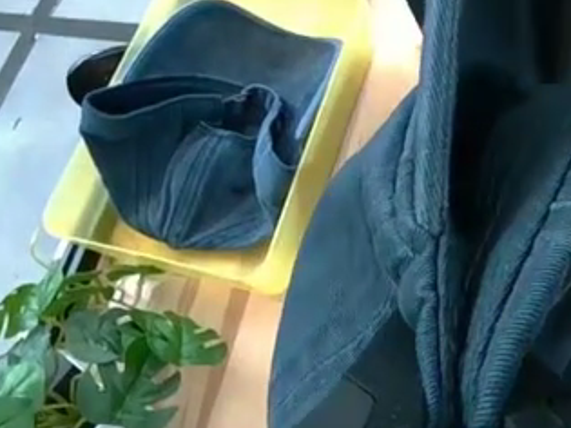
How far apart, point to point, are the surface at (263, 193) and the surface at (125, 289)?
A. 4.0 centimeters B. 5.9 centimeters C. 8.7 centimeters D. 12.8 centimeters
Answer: D
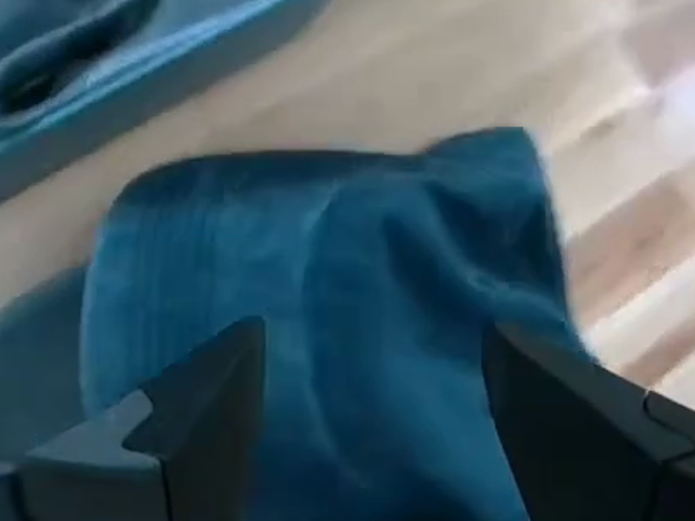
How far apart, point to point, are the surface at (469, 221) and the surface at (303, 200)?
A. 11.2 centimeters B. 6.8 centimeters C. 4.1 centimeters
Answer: B
